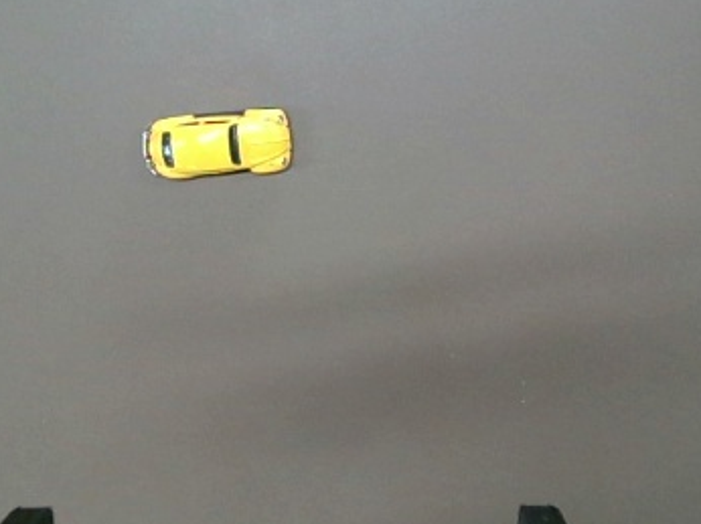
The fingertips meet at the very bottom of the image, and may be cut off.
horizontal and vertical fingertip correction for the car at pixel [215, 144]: left by 7.8 cm; up by 8.3 cm
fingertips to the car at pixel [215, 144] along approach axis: 40.8 cm
